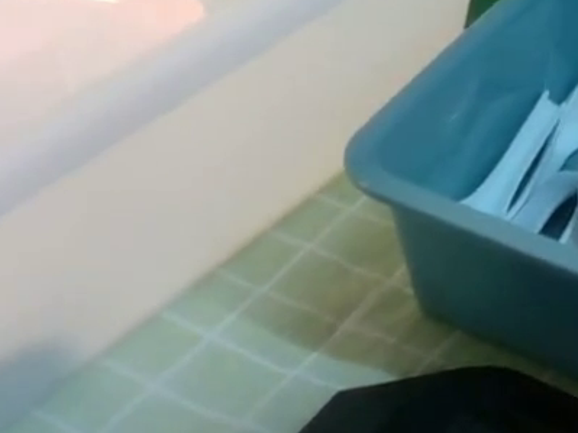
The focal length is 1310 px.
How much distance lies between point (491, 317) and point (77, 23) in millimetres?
352

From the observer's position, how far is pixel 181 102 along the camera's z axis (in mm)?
529

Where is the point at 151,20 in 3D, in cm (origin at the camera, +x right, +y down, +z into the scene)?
(-8.0, -11.5, 79.2)

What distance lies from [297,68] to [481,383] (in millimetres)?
167

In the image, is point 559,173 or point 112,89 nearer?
point 112,89

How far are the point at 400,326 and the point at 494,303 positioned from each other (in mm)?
55

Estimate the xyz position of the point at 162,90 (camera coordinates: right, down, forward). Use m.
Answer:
(-0.048, -0.049, 0.519)

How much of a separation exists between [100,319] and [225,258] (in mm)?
84

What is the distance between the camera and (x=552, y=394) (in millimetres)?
553

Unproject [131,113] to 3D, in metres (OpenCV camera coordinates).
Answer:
(-0.059, -0.039, 0.508)

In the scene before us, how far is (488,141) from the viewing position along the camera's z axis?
66.2 centimetres

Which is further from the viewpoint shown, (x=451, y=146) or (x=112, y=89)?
(x=451, y=146)

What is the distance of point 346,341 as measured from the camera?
0.60 meters

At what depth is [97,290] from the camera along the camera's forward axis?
57.3cm

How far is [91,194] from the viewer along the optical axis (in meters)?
0.53

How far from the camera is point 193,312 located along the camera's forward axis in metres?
0.62

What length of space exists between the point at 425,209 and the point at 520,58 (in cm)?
17.1

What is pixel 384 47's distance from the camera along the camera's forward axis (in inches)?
26.22

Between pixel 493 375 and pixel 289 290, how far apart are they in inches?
4.55

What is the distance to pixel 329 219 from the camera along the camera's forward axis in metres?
0.67
